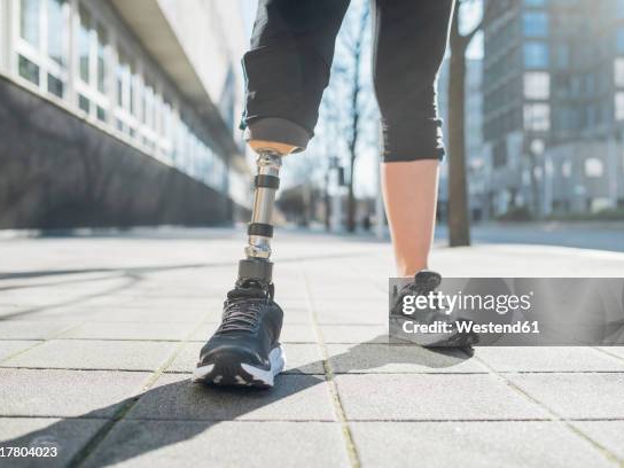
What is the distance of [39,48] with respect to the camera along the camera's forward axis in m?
10.8

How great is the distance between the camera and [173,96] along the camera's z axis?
76.3 ft

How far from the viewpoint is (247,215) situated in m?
73.0

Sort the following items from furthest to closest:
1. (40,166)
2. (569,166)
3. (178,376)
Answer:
(569,166) → (40,166) → (178,376)

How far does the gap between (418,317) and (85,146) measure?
12.3 m

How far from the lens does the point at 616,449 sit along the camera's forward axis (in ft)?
3.45

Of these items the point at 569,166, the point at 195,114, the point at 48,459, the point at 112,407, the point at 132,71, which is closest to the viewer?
the point at 48,459

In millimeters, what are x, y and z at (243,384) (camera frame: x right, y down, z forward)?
(-163, 360, 1390)

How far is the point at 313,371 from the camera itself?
163 centimetres

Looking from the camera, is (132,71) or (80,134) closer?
(80,134)

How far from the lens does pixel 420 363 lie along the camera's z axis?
1.70 meters

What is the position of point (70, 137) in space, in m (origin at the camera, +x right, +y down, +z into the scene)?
(-4.93, -1.98, 12.00)

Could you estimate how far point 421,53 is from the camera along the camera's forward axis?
2.09 m

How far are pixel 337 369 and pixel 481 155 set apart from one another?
7051 centimetres

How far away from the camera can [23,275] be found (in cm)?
406

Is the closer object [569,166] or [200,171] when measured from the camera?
[200,171]

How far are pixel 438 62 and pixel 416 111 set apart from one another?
0.65 feet

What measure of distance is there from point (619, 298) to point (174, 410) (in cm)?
244

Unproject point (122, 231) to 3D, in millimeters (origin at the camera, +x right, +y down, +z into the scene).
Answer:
(-5230, -79, 16145)

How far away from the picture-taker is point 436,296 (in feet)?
6.62

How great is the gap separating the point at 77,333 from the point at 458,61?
841cm

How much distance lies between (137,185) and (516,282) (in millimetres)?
15540

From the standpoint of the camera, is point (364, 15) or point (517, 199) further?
point (517, 199)
